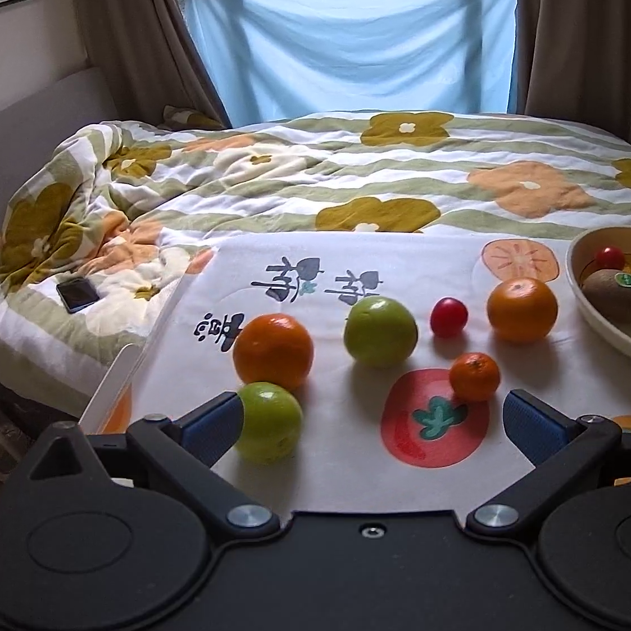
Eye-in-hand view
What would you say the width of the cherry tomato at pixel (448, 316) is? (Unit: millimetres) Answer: Approx. 32 mm
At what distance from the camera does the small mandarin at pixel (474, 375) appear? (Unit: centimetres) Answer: Approx. 28.0 cm
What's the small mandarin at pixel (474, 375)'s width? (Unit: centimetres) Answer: Approx. 3.7 cm
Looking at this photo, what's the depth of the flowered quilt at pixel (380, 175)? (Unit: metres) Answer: Approx. 0.985 m
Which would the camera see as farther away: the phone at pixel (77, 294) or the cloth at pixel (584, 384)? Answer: The phone
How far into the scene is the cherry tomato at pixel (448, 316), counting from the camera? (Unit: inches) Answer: Approx. 13.1 in
